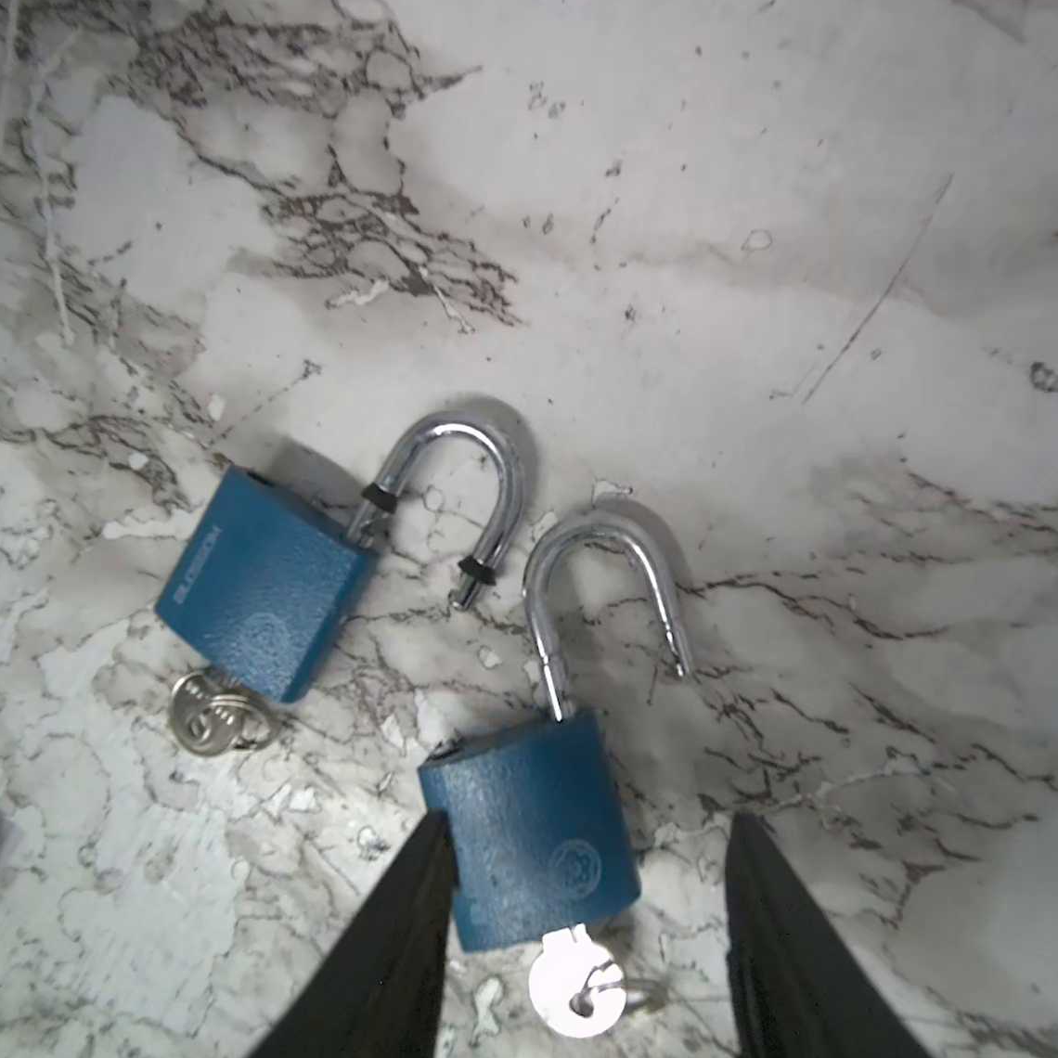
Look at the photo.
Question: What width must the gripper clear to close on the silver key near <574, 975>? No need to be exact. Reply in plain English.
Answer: I'd put it at 2 centimeters.

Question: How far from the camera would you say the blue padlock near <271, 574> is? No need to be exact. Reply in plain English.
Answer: Somewhere near 13 centimeters.

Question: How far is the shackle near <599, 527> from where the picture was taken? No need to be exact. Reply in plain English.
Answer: 13 centimeters.

